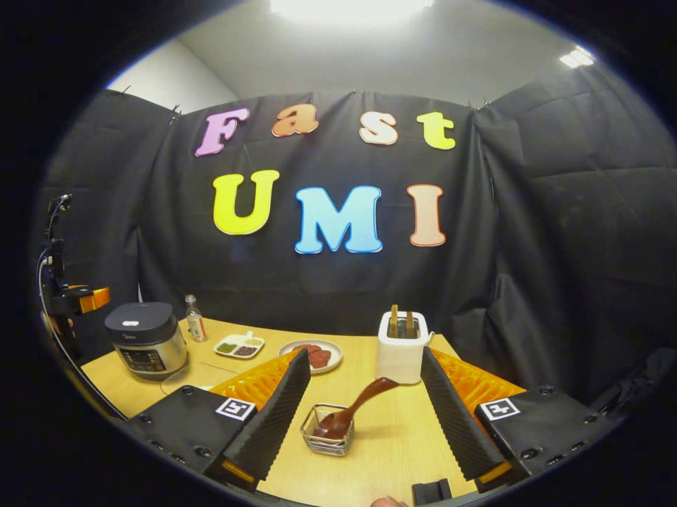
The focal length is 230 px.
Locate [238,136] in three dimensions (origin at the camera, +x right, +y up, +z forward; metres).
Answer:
(-0.554, 0.698, 0.977)

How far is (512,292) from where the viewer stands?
0.742m

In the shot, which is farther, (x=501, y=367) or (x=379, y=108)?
(x=379, y=108)

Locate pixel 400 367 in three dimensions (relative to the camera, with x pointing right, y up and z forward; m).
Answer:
(0.147, -0.324, 0.483)

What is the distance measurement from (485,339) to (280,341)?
34.64 inches

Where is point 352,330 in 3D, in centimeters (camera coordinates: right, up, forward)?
(5.8, -39.2, 96.6)

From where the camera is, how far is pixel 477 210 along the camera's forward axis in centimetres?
92.3

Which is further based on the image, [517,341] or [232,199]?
[232,199]

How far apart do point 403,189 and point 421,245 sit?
0.992 feet

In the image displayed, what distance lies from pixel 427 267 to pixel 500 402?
0.974m

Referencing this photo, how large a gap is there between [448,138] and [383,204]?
607mm

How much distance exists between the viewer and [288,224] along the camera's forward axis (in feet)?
3.165

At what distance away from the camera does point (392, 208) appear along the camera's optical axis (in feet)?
3.189

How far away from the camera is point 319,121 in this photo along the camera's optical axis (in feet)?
3.244

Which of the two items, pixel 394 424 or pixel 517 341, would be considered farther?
pixel 517 341

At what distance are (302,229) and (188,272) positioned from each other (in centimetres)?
62.7

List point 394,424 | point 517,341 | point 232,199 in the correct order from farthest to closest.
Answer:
1. point 232,199
2. point 517,341
3. point 394,424

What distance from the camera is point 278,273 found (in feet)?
3.153

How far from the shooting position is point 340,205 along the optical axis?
38.26 inches

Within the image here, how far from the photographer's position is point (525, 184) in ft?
2.202

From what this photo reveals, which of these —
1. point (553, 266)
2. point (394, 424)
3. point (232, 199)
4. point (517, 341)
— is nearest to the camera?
point (394, 424)

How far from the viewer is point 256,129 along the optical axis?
0.982m

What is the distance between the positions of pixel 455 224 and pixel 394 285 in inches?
17.36
